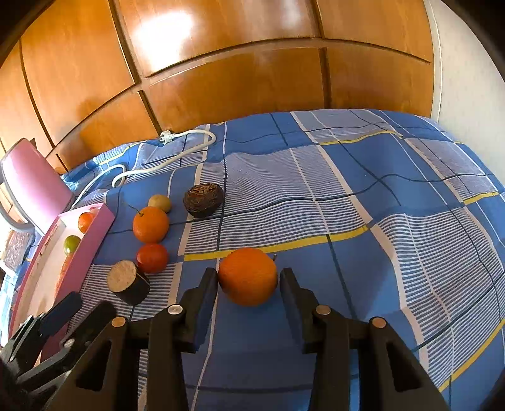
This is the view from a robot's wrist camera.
If the camera focused exactly on the dark round fruit at (202,199), would the orange at (248,273) be blurred because it lies in front of the focus or behind the focus?
Answer:
in front of the focus
Reading the picture upward from its lower edge, which comes last, the orange at (248,273) or the dark round fruit at (202,199)?
Answer:
the dark round fruit
Viewing this photo upside down, on which side of the red tomato at (151,256) does the orange at (248,273) appear: left or right?
Answer:
left
Making a two-panel strip of the orange at (248,273) and the red tomato at (151,256) arranged as they are in the photo, which panel goes on the right, the orange at (248,273) or the red tomato at (151,256)?
Answer:
the orange
